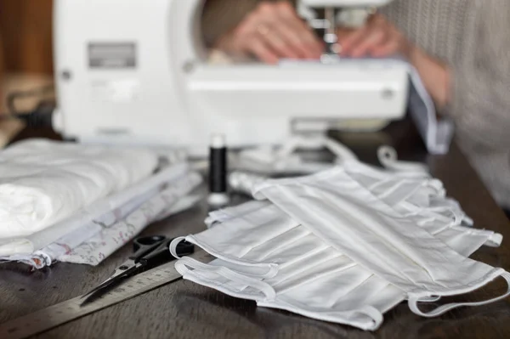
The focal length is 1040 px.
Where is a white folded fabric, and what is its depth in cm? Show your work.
Pixel: (116, 226)
Edge pixels: (0, 258), (201, 182)
Span in pixels = √((201 − 0)² + (258 − 182)²) = 215 px
Actual span ≈ 17.4 cm
Distance = focal length × actual span ÷ span in pixels = 1040 × 17.4 ÷ 215 = 84.2 cm
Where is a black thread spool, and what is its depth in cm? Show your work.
Pixel: (218, 172)
Edge pixels: (218, 134), (218, 206)
Span in pixels = 206 − 134 = 72 px
Actual span ≈ 6.5 cm
Distance = focal length × actual span ÷ span in pixels = 1040 × 6.5 ÷ 72 = 93.9 cm
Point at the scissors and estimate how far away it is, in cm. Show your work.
Pixel: (141, 261)
Edge pixels: (82, 296), (186, 241)
Span in pixels = √((186 − 82)² + (296 − 241)²) = 118 px
Actual span ≈ 9.0 cm
Distance = focal length × actual span ÷ span in pixels = 1040 × 9.0 ÷ 118 = 79.3 cm
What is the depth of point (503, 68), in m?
1.307
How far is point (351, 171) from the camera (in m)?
0.928
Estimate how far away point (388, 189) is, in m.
0.899
